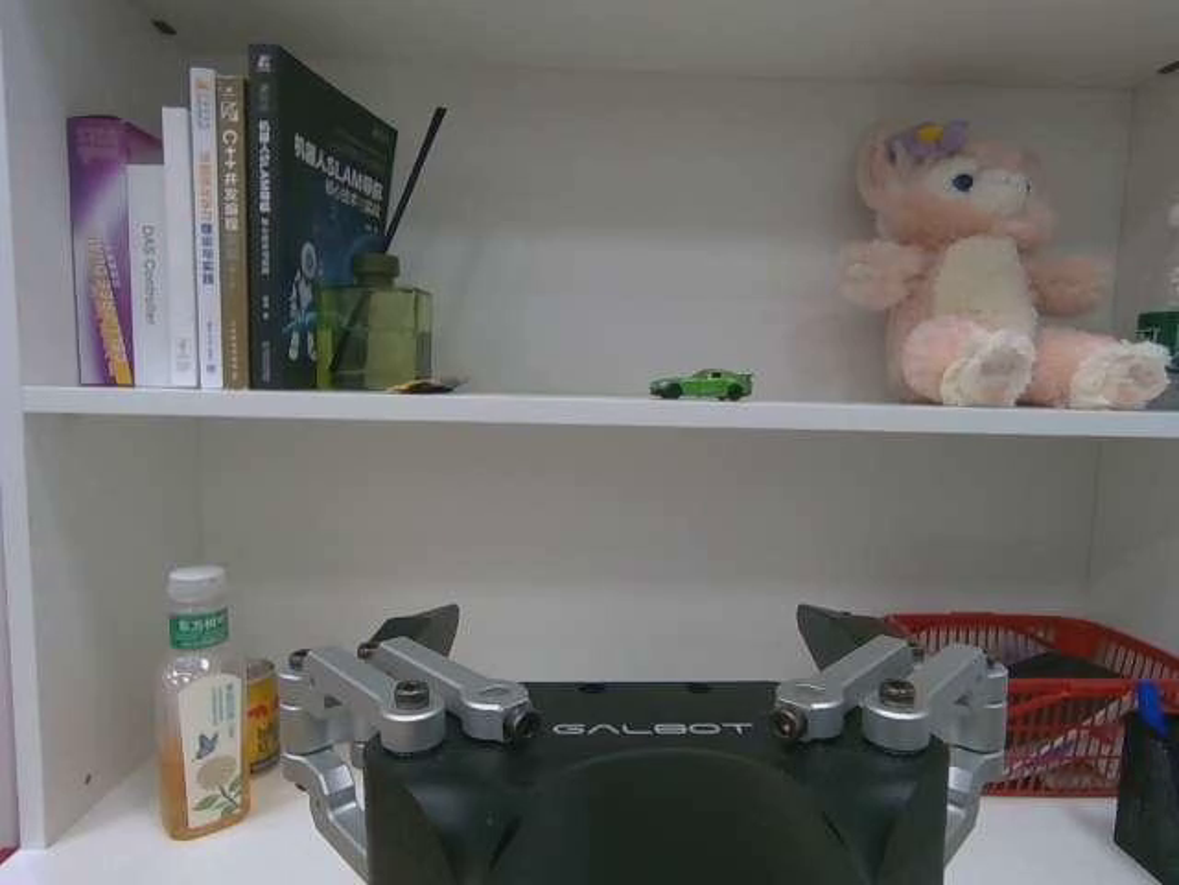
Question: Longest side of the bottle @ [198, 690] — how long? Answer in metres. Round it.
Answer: Roughly 0.21 meters.

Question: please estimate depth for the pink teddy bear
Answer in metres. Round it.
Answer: It's roughly 0.64 meters from the lens.

